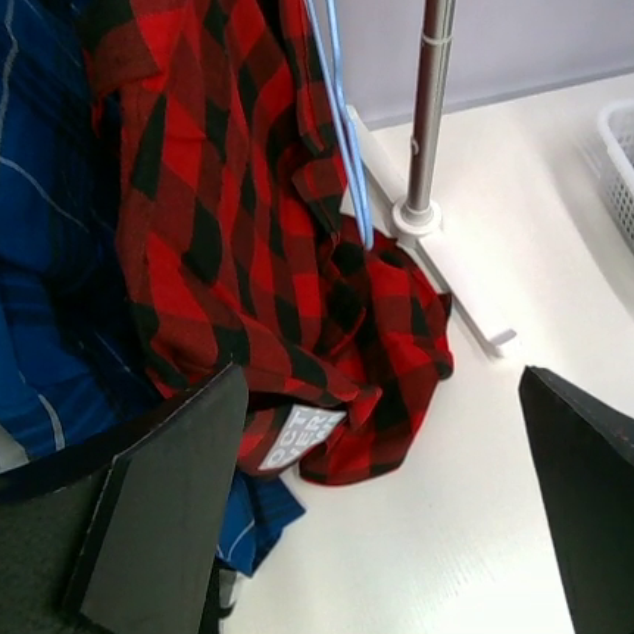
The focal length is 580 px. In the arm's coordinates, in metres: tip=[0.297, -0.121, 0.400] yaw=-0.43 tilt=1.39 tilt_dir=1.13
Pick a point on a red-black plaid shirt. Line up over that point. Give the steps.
Red-black plaid shirt: at (244, 262)
Going straight down, the gripper lands at: (355, 561)
Error right in the picture ≈ -0.087 m
Error up in the picture ≈ 0.167 m
Picture right, in the arm's axes = (cos(yaw), sin(yaw)) = (cos(-0.43), sin(-0.43)) = (0.909, -0.417)
Picture up, in the arm's axes = (-sin(yaw), cos(yaw)) = (0.417, 0.909)
Move = error right · picture right + error up · picture up = -0.087 · (0.909, -0.417) + 0.167 · (0.417, 0.909) = (-0.009, 0.188) m
Goal = tip + move = (0.297, -0.121) + (-0.009, 0.188) = (0.288, 0.067) m
Length of the move = √((-0.009)² + 0.188²) = 0.188 m
Lined up before moving (within 0.02 m)? 0.188 ≥ 0.02, so no
